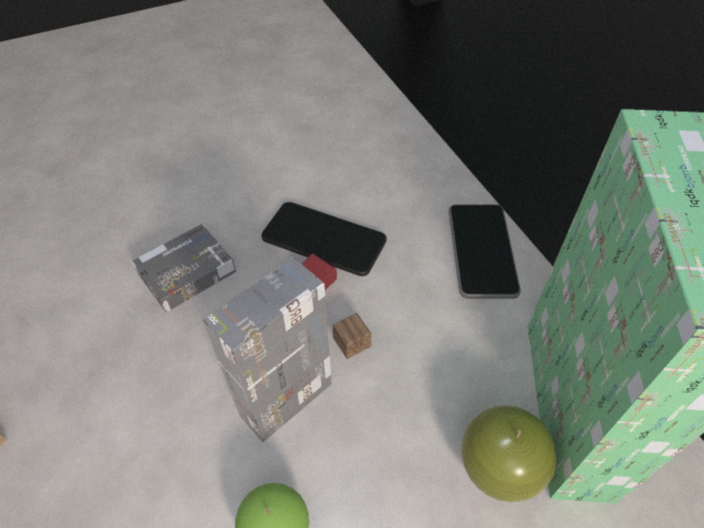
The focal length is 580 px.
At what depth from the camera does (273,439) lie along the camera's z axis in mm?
563

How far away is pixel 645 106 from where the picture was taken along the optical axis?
229.1 cm

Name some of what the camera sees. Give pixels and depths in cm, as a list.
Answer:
- phone (483, 253): 69.5 cm
- box (184, 267): 66.3 cm

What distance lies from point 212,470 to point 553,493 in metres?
0.312

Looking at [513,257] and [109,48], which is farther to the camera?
[109,48]

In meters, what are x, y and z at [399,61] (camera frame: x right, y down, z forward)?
(0.207, -0.874, 2.498)

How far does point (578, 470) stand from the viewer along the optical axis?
46.6 cm

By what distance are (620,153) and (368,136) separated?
0.475 metres

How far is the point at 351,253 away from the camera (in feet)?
2.284

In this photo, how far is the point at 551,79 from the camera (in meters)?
2.408

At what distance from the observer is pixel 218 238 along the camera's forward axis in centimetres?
72.2

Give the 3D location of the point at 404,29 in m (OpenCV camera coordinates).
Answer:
(0.240, -1.074, 2.655)

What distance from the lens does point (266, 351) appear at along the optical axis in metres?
0.458

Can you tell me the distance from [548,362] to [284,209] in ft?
1.216

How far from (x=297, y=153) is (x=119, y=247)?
0.272m

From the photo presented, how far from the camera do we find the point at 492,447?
485 millimetres

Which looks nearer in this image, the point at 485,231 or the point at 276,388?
the point at 276,388

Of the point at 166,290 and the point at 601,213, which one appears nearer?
the point at 601,213
